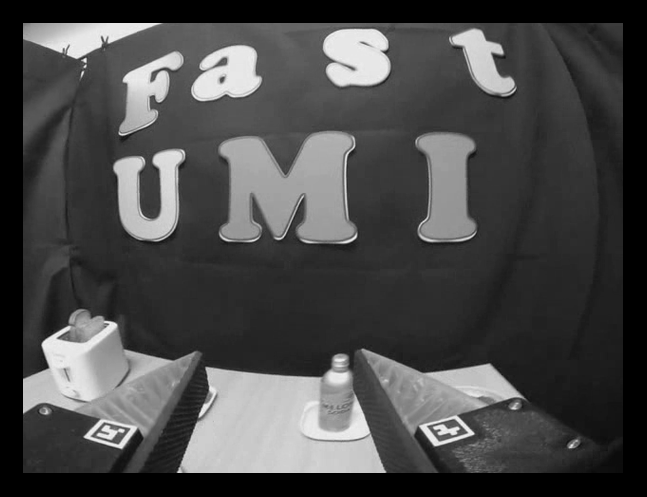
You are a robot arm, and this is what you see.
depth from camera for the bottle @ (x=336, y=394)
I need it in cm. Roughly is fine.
47
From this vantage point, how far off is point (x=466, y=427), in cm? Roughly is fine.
7
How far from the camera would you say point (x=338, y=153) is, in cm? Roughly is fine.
74
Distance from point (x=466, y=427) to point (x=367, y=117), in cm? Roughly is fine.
79
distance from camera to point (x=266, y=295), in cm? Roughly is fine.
83
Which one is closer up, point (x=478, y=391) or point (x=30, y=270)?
point (x=478, y=391)
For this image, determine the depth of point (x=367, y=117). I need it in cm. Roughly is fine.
72
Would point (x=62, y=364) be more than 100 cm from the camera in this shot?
No.
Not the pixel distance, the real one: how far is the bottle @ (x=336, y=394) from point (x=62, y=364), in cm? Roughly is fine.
52
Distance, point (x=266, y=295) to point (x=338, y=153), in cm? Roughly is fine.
47
